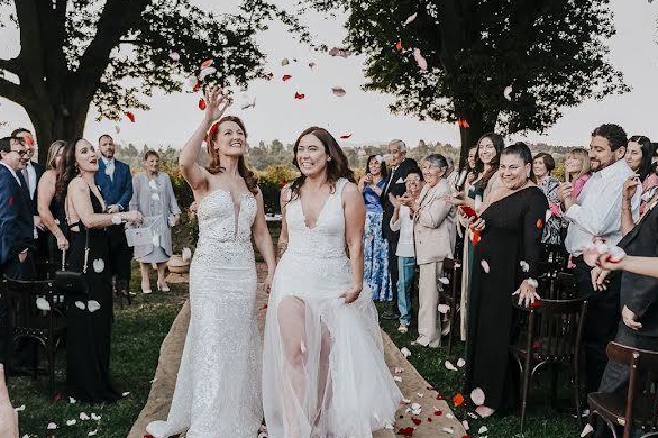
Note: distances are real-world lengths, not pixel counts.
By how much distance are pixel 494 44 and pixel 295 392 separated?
13.2m

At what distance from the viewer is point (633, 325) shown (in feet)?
13.1

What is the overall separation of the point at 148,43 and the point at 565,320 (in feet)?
40.8

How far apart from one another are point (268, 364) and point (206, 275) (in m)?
0.78

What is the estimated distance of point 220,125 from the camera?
4.83m

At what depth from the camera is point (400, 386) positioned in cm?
618

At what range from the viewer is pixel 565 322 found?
5110 mm

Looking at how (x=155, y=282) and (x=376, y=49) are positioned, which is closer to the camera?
(x=155, y=282)

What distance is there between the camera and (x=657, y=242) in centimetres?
398

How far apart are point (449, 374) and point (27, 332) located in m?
3.88

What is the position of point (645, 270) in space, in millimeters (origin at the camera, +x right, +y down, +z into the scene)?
(1368, 225, 3013)

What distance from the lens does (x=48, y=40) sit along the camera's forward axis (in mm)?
13945

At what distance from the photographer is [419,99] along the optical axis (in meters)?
19.7

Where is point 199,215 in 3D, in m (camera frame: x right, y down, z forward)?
(-0.92, -0.03, 4.76)

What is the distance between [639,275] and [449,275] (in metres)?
3.75

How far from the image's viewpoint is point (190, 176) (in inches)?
182

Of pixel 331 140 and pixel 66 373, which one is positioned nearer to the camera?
pixel 331 140

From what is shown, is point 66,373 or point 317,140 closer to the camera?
point 317,140

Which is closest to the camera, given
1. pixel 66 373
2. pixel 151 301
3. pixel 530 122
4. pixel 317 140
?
pixel 317 140

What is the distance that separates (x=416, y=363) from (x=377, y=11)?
12.0 m

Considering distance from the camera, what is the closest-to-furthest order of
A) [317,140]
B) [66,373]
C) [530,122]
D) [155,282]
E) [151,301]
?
[317,140]
[66,373]
[151,301]
[155,282]
[530,122]

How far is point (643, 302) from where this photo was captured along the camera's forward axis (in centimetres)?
393

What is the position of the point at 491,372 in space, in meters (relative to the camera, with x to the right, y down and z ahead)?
(1.31, 1.25, 5.53)
